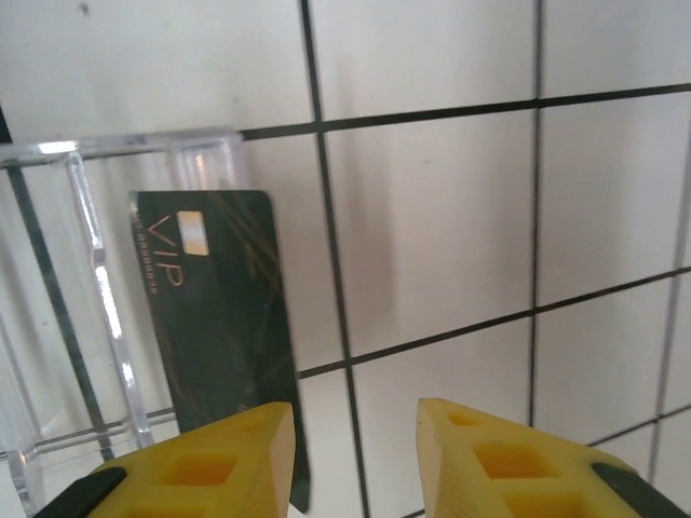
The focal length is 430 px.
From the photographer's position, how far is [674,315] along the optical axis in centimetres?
25.0

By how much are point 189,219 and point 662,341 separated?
10.97 inches

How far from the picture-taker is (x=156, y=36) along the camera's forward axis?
13.5 centimetres

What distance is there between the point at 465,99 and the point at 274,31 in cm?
8.0

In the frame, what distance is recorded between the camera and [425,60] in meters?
0.164

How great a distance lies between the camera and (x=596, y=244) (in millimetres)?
217

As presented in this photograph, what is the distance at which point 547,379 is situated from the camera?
0.754 feet

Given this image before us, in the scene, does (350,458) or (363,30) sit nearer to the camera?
(363,30)

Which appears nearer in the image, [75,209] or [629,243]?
[75,209]

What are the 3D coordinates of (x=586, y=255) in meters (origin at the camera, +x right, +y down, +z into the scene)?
(0.123, -0.004, 0.216)

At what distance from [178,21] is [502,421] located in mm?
147

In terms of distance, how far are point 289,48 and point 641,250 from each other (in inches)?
8.19

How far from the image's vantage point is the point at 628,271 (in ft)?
0.751

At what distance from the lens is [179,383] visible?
0.123 meters

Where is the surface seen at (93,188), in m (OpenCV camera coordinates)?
(-0.083, -0.025, 0.140)

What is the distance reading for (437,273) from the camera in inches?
7.51

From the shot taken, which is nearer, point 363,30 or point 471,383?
point 363,30

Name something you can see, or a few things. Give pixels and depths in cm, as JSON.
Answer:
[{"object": "dark VIP card", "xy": [221, 323], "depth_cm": 10.6}]
